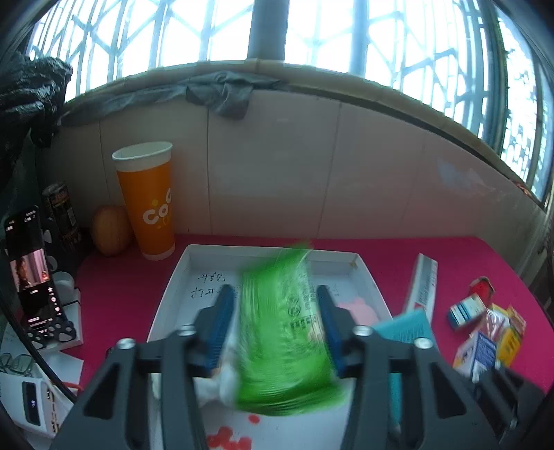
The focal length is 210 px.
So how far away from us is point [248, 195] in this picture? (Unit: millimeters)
About 336 millimeters from the camera.
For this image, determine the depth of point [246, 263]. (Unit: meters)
Approximately 0.296 meters.
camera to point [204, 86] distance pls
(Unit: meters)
Its depth is about 0.234 meters.
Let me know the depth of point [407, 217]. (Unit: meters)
Looks like 0.403 meters.
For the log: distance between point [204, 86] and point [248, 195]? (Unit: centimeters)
I'd say 18.6 centimeters.
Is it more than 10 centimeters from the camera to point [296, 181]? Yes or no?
Yes.
